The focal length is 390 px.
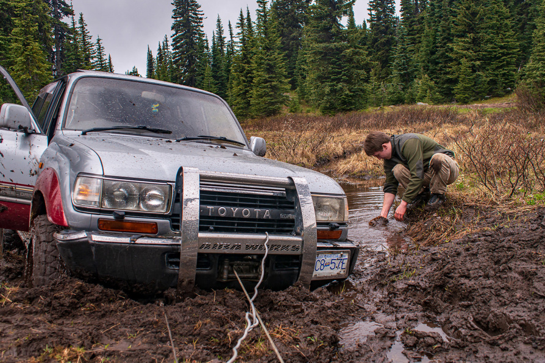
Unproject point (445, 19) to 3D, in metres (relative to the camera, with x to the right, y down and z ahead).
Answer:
(18.79, -17.58, 41.75)

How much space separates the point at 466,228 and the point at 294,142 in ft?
30.3

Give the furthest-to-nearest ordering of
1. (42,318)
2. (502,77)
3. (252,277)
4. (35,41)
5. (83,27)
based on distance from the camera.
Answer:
(83,27)
(502,77)
(35,41)
(252,277)
(42,318)

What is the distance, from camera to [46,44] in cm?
3542

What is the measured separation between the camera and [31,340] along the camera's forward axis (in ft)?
6.38

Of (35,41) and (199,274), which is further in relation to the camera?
(35,41)

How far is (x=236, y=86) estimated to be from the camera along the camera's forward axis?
42.8 meters

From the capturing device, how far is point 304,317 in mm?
2480

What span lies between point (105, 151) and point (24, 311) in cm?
100

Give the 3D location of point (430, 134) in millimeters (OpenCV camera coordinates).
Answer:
(5644, -1672, 13910)

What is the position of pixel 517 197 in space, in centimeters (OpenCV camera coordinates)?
(315, 20, 499)

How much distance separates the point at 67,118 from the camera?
3.32m

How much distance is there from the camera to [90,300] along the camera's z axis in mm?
2262

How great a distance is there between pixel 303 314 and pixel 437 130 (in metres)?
13.8

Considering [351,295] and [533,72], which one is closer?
[351,295]

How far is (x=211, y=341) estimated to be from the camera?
83.1 inches

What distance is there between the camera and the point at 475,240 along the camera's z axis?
389 centimetres

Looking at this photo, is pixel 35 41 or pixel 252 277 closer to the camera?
pixel 252 277

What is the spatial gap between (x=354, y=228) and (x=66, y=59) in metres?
56.9

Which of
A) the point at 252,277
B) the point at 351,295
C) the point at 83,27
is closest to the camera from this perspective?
the point at 252,277

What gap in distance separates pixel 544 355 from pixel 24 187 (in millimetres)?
3939

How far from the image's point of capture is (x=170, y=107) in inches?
147

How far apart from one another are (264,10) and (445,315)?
52.1 meters
